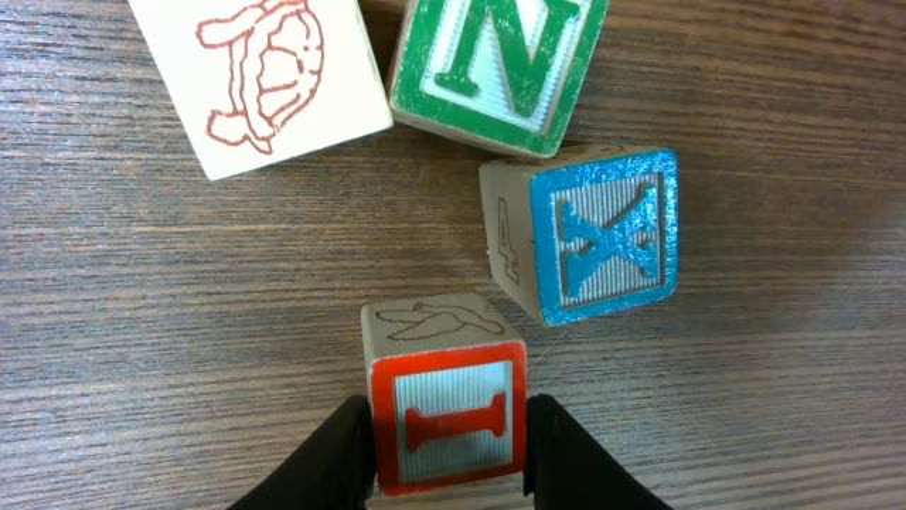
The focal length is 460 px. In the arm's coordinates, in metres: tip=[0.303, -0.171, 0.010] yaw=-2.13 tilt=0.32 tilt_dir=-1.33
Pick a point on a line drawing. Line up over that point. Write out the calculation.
Line drawing: at (432, 320)
Spot straight below the gripper: (450, 418)
Error right in the picture ≈ -0.002 m
Error up in the picture ≈ 0.018 m
Picture right, in the arm's axes = (cos(yaw), sin(yaw)) = (cos(-2.13), sin(-2.13)) = (-0.531, -0.848)
Picture up, in the arm's axes = (-sin(yaw), cos(yaw)) = (0.848, -0.531)
Move = error right × picture right + error up × picture up = -0.002 × (-0.531, -0.848) + 0.018 × (0.848, -0.531) = (0.016, -0.008) m
New position = tip + move = (0.303, -0.171) + (0.016, -0.008) = (0.319, -0.179) m
Length of the move = √(0.016² + (-0.008)²) = 0.018 m
Lined up to begin with (within 0.02 m)? 0.018 < 0.02, so yes
